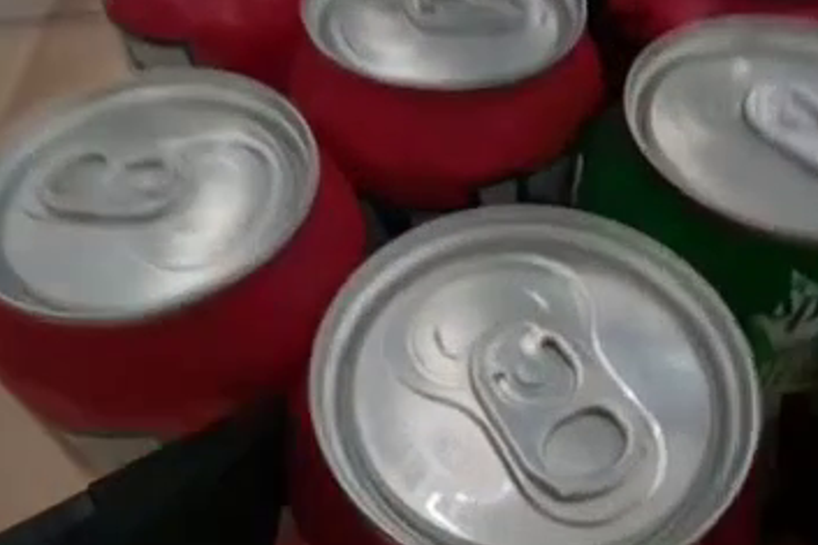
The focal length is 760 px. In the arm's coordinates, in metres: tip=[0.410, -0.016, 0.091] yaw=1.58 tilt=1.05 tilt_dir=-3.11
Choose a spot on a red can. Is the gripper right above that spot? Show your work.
Red can: pixel (527, 420)
Going straight down, the gripper lands at: (521, 423)
Error right in the picture ≈ -0.001 m
Error up in the picture ≈ -0.011 m
Picture right, in the arm's axes = (cos(yaw), sin(yaw)) = (cos(1.58), sin(1.58)) = (-0.009, 1.000)
Picture up, in the arm's axes = (-sin(yaw), cos(yaw)) = (-1.000, -0.009)
Move = error right * picture right + error up * picture up = -0.001 * (-0.009, 1.000) + (-0.011) * (-1.000, -0.009) = (0.011, -0.001) m
Target = tip + move = (0.410, -0.016) + (0.011, -0.001) = (0.421, -0.017) m
Distance to move = sqrt(0.011^2 + (-0.001)^2) = 0.011 m
Lined up (within 0.02 m)? 0.011 < 0.02, so yes
